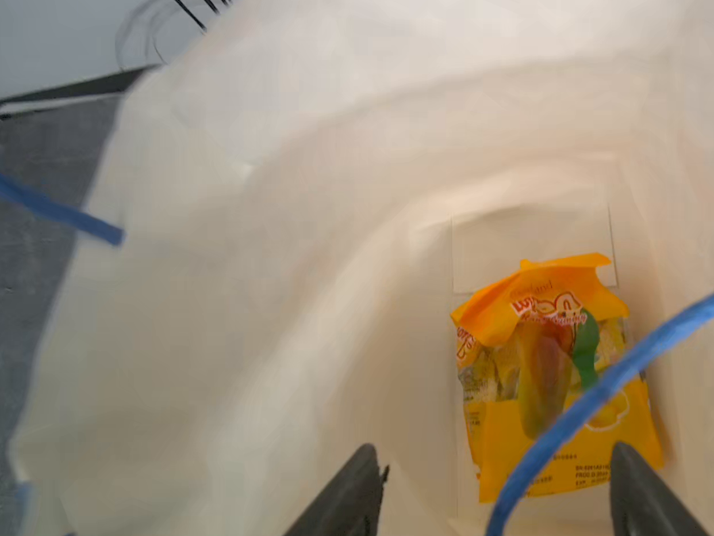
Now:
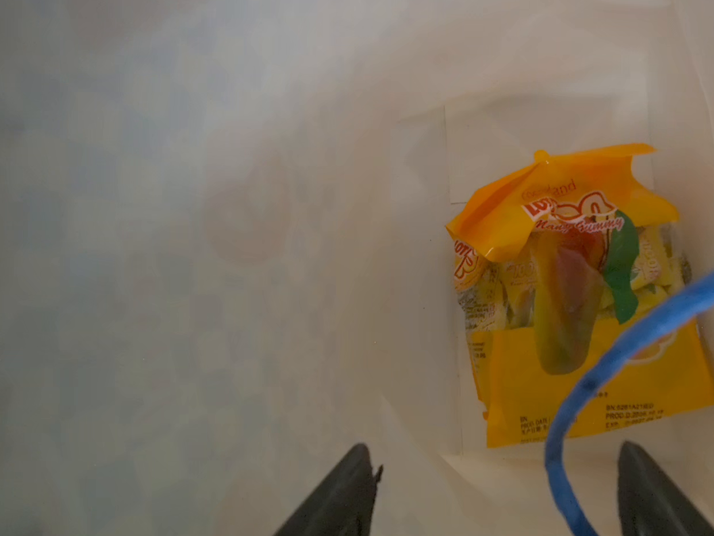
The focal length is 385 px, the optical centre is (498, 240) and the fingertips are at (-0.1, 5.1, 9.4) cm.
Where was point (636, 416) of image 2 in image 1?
[600, 475]
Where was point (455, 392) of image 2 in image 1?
[453, 457]
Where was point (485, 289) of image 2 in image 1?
[480, 367]
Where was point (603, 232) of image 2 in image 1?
[571, 325]
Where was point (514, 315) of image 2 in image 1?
[503, 389]
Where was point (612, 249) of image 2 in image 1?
[578, 338]
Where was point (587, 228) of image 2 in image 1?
[559, 321]
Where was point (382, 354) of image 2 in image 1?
[392, 423]
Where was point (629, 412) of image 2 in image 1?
[594, 472]
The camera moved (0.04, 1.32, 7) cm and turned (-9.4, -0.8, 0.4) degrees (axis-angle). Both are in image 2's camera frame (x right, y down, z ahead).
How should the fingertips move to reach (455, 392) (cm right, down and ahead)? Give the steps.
Match in image 1: (453, 457)
Lens distortion: small, but non-square pixels can throw off triangulation
Depth by eye ≈ 27.1 cm
Right of the camera ≈ -3.0 cm
Down from the camera ≈ 10.0 cm
From the fingertips = (right, down, depth) - fingertips = (-3.0, 10.0, 27.1) - (-0.1, 5.1, 9.4) = (-2.9, 4.9, 17.7) cm
Between the fingers? no
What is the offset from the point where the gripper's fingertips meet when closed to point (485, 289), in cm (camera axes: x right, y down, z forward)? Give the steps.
Match in image 1: (480, 367)
Lens distortion: small, but non-square pixels can throw off triangulation
Depth by eye ≈ 24.2 cm
Right of the camera ≈ -0.8 cm
Down from the camera ≈ 2.9 cm
From the fingertips = (right, down, depth) - fingertips = (-0.8, 2.9, 24.2) - (-0.1, 5.1, 9.4) = (-0.7, -2.2, 14.8) cm
Between the fingers? no
